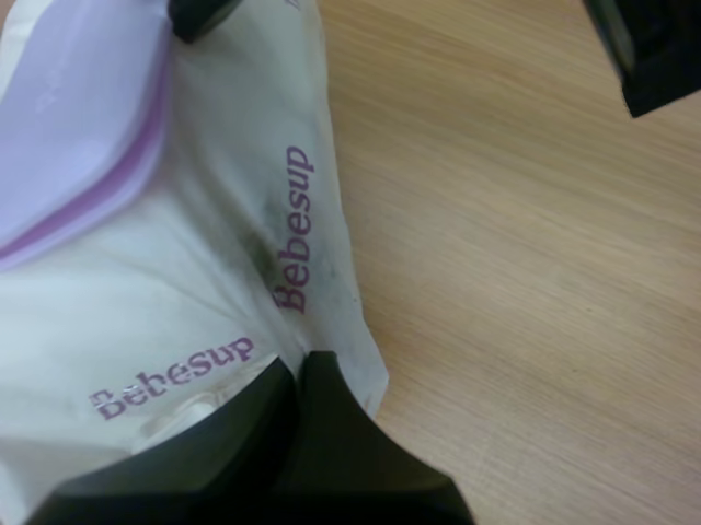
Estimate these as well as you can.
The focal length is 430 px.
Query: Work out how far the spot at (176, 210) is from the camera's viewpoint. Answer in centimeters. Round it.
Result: 11cm
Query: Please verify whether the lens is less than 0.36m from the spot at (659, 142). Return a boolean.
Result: true
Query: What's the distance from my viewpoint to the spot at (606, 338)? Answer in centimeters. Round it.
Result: 18cm
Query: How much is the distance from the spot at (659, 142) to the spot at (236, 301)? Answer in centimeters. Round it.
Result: 23cm
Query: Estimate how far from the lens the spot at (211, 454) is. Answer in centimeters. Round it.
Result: 7cm
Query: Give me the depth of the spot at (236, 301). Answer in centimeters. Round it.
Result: 11cm
